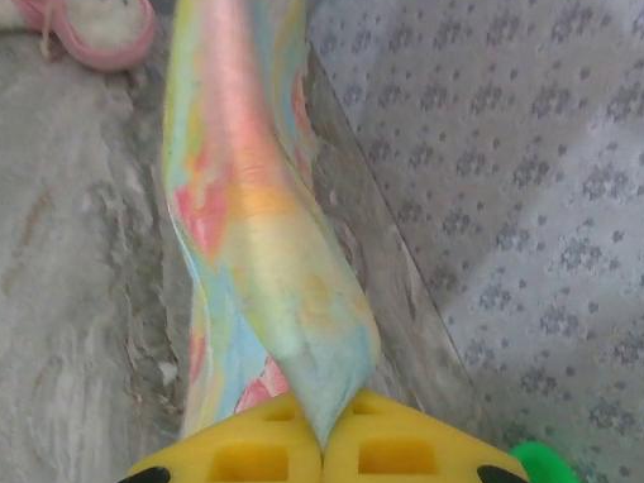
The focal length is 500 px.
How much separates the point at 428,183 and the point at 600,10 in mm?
301

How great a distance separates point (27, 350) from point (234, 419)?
0.436 meters

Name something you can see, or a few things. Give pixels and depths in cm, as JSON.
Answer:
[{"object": "skirt", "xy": [246, 213], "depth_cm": 8.7}]

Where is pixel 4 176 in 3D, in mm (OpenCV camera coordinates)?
(-322, -66, 492)

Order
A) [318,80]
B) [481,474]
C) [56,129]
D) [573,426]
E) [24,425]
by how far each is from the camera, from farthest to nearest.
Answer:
[318,80] > [573,426] > [56,129] > [24,425] > [481,474]

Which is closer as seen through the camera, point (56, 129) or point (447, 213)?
point (56, 129)

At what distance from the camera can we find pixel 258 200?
3.43 inches

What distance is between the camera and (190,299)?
53.8cm

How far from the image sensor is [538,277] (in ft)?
2.021

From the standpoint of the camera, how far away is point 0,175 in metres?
0.491

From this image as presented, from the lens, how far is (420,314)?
717 mm

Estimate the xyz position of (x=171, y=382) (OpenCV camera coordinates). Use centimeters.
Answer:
(-14.8, 13.8, 48.7)

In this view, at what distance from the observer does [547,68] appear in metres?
0.580

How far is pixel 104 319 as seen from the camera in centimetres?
48.1

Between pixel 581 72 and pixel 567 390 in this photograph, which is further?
pixel 567 390

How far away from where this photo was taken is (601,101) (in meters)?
0.538

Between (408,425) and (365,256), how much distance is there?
0.640 m

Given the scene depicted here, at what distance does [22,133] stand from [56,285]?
0.595 ft
